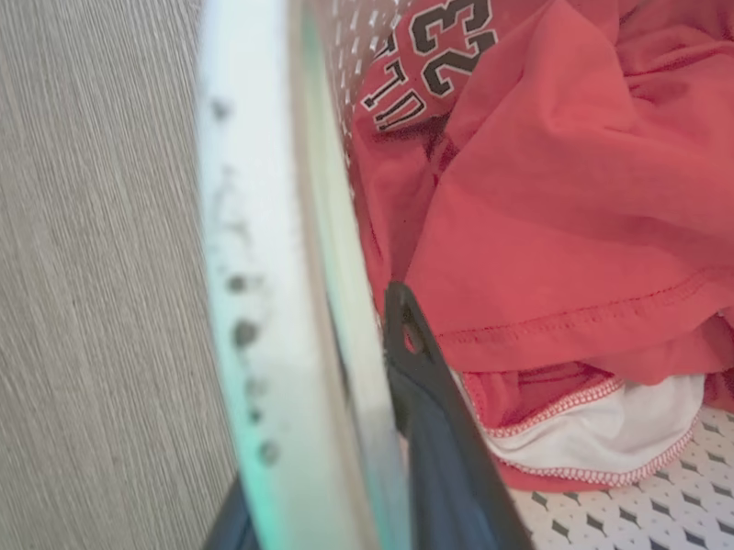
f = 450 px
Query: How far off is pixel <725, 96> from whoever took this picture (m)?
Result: 0.140 metres
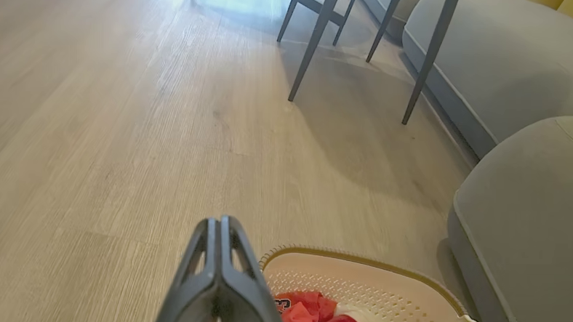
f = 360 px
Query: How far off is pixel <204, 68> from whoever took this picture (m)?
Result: 1.151 metres
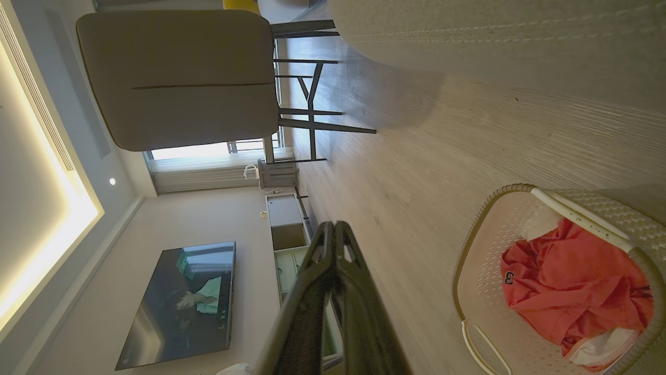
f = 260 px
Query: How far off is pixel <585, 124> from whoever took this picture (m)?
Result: 0.373 metres
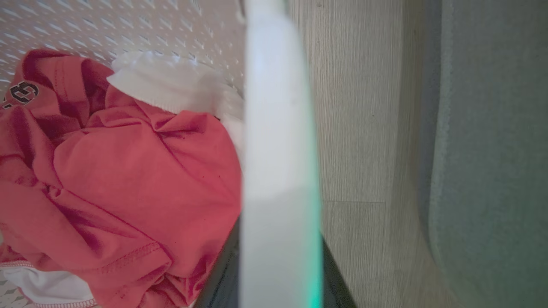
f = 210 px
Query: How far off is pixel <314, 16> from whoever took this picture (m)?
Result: 0.289 metres
